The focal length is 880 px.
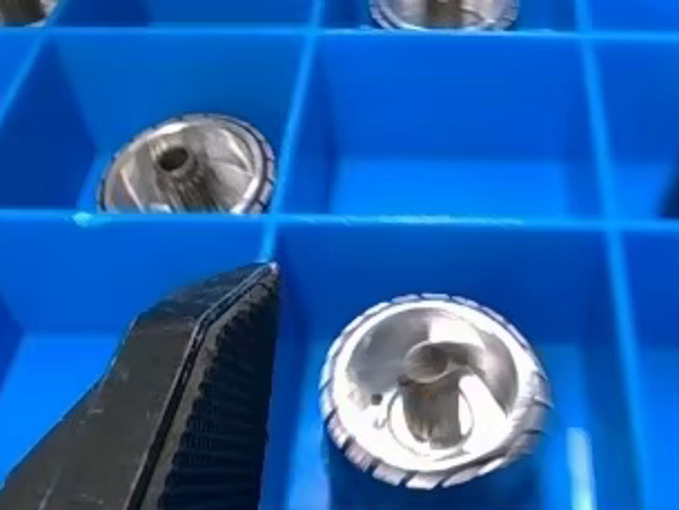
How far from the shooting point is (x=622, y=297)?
0.132 m

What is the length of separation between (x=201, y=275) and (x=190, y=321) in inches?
2.82

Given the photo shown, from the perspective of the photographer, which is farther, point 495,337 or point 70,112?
point 70,112

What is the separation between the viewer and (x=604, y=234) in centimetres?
13.7

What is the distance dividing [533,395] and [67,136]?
110mm

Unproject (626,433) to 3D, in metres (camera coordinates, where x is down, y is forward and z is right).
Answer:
(0.026, 0.124, 0.041)

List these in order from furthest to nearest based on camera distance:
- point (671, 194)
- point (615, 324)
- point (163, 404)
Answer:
point (671, 194)
point (615, 324)
point (163, 404)

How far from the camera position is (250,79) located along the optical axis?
178 mm

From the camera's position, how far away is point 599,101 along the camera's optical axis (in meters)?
0.159

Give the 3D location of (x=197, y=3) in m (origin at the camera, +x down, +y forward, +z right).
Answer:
(-0.061, 0.213, -0.035)

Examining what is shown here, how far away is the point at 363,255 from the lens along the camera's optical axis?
146mm

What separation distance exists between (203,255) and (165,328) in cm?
6.8

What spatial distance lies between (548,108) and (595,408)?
63 mm

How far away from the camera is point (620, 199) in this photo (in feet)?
0.585

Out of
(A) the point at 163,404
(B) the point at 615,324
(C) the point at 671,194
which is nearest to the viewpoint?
(A) the point at 163,404

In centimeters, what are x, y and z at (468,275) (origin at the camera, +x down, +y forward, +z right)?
(0.4, 14.8, 2.2)

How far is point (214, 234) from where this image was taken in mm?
146

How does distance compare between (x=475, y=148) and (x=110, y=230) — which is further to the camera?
(x=475, y=148)

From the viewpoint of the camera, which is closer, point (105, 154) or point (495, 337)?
point (495, 337)

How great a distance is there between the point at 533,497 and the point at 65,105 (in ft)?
0.387

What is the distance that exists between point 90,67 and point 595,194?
0.103 metres

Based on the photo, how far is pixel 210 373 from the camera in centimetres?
7.8

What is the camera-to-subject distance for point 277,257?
0.478 ft
